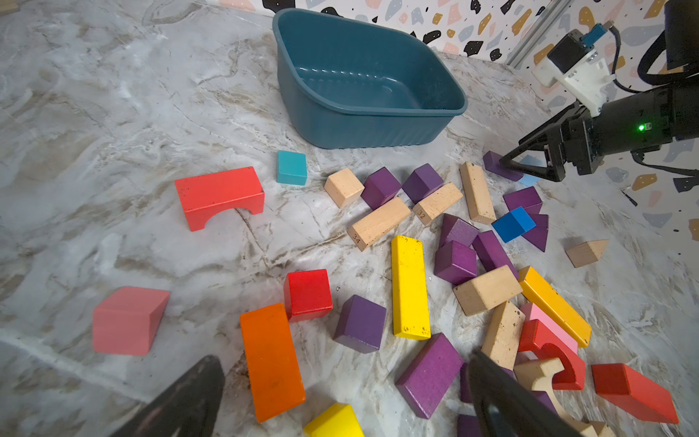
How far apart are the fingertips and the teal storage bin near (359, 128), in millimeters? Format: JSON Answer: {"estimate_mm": 223}
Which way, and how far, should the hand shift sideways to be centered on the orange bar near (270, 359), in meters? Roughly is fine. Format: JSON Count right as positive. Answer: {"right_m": -0.05}
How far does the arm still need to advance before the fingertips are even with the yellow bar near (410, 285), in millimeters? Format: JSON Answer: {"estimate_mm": 112}
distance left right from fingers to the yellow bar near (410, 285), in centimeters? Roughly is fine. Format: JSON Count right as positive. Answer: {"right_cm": 6}
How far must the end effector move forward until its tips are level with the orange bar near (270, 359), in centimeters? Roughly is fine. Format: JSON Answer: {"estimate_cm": 4}
